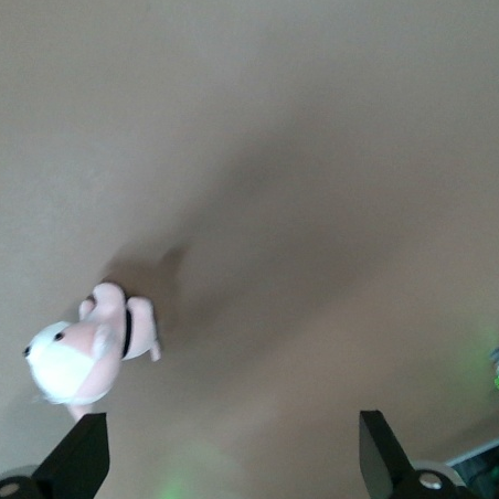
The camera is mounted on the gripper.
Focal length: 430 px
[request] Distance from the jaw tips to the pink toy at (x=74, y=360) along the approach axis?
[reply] approximately 35.5 centimeters
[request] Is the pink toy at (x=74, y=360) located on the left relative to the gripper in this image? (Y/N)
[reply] Y
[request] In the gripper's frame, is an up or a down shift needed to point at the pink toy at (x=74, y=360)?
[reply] down
